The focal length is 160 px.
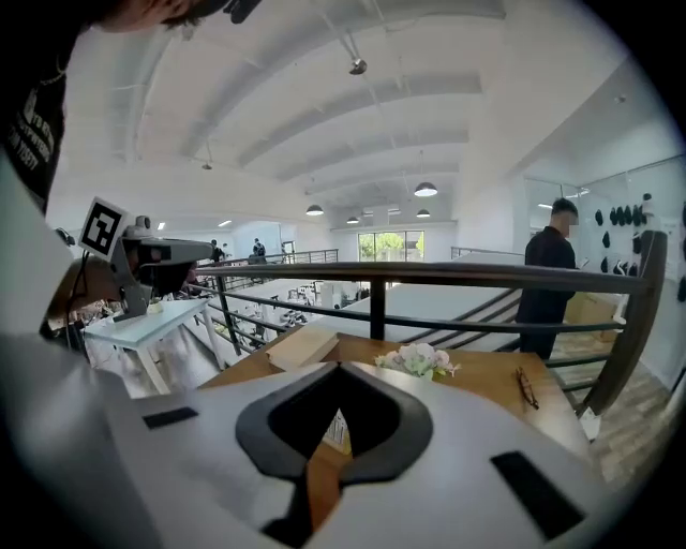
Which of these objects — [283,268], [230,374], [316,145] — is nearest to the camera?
[230,374]

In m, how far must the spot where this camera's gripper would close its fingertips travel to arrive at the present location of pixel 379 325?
0.578

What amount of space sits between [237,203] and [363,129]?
12.652 ft

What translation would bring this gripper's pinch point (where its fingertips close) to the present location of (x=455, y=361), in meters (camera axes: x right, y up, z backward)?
(0.353, -0.203, -0.301)

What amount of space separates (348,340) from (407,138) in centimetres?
460.6

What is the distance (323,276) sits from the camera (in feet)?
2.311

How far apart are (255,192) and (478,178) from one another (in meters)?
5.961

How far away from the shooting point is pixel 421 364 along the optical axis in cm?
35.9

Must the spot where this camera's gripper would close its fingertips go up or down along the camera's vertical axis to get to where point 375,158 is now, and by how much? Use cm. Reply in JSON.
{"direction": "up", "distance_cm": 346.8}

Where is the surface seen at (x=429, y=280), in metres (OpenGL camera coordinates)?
(0.301, -0.006, -0.521)

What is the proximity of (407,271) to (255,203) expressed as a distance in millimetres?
5303

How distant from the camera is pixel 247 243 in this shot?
5338mm

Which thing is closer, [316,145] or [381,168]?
[316,145]

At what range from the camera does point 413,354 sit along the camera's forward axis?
1.261 feet

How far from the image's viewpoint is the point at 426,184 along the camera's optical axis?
9.897 ft

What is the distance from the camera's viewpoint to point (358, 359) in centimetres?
48.8

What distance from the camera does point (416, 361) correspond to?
0.366 metres

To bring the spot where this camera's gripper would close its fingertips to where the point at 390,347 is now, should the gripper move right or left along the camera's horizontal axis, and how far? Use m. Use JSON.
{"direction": "right", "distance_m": 0.178}

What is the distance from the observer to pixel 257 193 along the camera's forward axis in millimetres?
4332

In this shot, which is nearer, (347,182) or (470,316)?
(470,316)

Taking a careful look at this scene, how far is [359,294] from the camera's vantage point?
8864mm

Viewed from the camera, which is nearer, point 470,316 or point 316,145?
point 470,316

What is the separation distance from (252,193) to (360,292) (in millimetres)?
6813

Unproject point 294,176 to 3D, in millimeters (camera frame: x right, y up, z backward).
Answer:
(-1479, 3152, -4396)

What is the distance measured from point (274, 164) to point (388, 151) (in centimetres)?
321.1

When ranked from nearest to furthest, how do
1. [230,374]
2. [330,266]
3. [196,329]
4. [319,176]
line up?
[230,374] → [330,266] → [196,329] → [319,176]

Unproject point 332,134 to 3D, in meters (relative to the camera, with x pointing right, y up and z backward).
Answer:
(-0.220, 3.350, -3.028)
